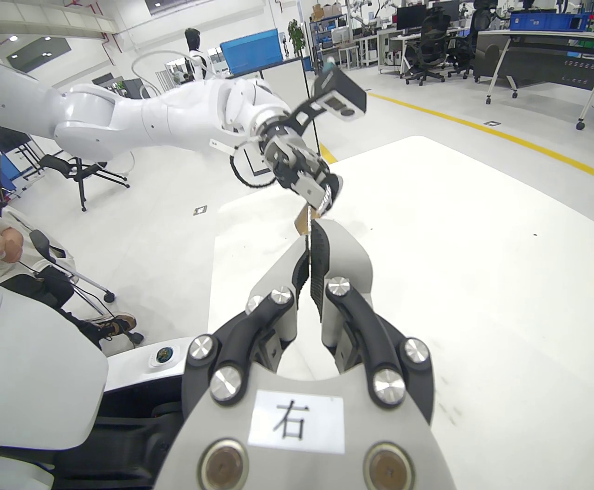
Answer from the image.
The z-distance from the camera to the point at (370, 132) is 9.1 ft.
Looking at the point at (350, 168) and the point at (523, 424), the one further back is the point at (350, 168).
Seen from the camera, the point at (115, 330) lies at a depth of 4.0 ft.
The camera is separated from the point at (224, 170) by 10.3 ft.
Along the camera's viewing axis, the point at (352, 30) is 16.6 ft out.
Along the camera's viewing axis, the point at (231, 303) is 1.2 ft out.
